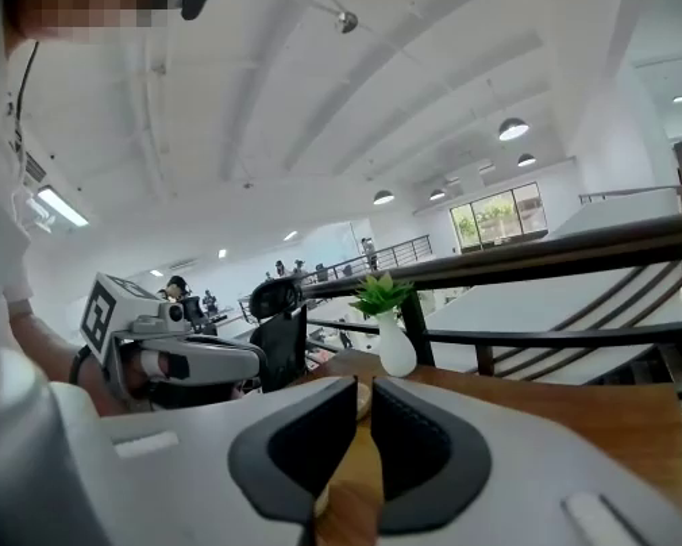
What distance is the surface at (207, 219) from the camera at? Round it. 4.1 m
What distance is the surface at (230, 212) from the camera at? Round it. 4.4 m
What distance is the surface at (345, 181) from the camera at? Round it. 5.6 m
What distance is the surface at (338, 153) from the camera at? Round it. 4.5 m
